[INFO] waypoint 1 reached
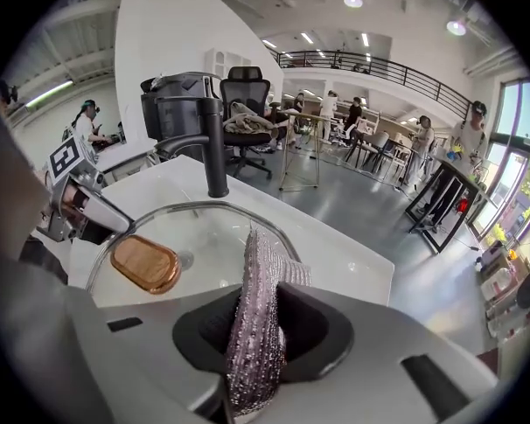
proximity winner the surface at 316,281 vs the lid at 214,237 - The surface at 316,281.
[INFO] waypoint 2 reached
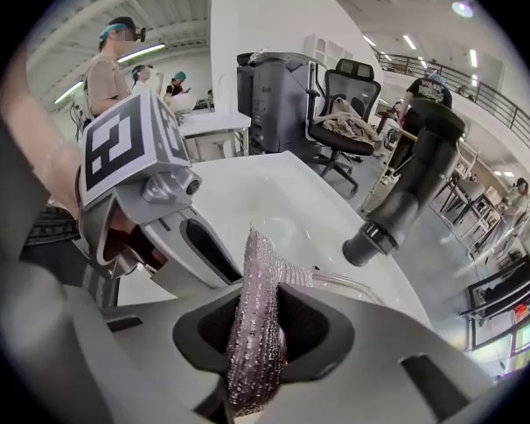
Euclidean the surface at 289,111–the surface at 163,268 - 1335 mm.
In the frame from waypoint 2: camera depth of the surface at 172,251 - 72 mm.
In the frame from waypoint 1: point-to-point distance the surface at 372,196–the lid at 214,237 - 1891 mm.
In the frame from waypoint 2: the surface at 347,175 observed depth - 1108 mm.
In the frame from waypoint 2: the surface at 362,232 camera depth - 68 mm.
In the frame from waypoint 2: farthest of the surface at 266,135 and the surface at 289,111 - The surface at 266,135.
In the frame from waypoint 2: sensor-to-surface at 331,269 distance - 161 mm.
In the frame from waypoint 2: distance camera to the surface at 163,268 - 70 mm.
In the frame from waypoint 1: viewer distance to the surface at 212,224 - 207 mm.
